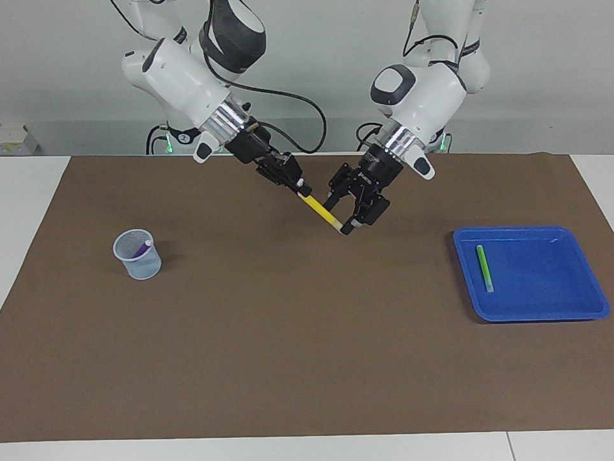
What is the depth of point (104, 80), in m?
1.691
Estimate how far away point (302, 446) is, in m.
0.770
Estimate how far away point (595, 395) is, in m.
0.839
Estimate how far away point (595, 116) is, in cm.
198.9
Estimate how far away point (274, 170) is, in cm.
71.7
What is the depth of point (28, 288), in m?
0.954
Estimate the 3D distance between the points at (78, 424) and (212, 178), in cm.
69.6
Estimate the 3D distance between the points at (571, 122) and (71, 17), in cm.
231.4
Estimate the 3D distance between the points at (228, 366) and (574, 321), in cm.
81.2
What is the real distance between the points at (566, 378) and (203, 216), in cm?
96.2
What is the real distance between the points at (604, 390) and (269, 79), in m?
1.577
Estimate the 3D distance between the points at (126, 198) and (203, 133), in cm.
57.7
